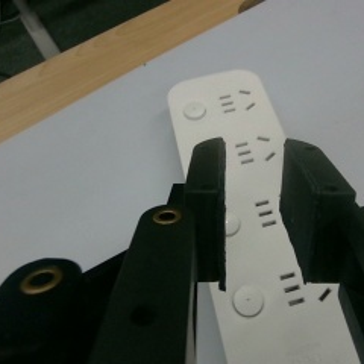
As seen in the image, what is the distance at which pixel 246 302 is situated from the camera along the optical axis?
0.154 m

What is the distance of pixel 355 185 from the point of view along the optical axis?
0.683ft

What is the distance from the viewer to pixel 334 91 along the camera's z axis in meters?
0.254

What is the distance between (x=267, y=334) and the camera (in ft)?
0.480

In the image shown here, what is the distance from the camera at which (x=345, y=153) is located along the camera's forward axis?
8.74 inches

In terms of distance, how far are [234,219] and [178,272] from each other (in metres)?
0.119

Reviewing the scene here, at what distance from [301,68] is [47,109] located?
0.232 meters

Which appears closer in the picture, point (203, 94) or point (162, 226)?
point (162, 226)

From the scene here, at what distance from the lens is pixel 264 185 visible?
0.609 ft

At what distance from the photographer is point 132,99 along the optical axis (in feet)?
0.931

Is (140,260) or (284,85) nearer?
(140,260)

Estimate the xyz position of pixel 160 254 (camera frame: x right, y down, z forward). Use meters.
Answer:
(-0.004, 0.015, 0.068)

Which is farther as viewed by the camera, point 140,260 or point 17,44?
point 17,44

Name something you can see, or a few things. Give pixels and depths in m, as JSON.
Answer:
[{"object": "strip", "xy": [213, 99], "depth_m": 0.225}]

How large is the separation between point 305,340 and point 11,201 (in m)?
0.215

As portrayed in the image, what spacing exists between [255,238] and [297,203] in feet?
0.271

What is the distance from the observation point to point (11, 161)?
0.272 meters

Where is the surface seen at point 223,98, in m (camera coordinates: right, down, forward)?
(0.029, -0.058, 0.225)
